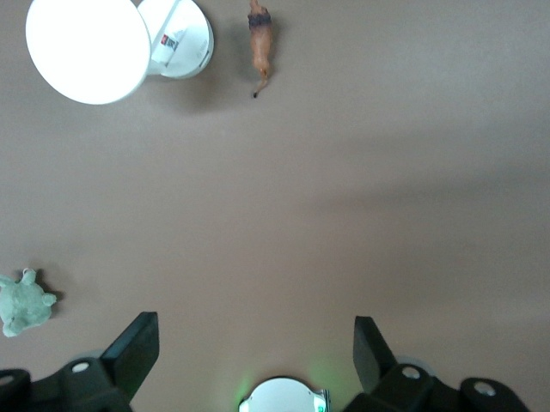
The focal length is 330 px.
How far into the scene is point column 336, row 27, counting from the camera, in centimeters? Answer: It's 52.6 centimeters away.
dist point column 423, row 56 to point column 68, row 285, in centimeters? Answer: 77.2 centimeters or so.
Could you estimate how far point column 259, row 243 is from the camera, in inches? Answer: Roughly 24.7 inches.
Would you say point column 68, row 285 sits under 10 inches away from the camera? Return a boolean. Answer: False
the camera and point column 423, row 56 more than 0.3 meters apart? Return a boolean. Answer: True
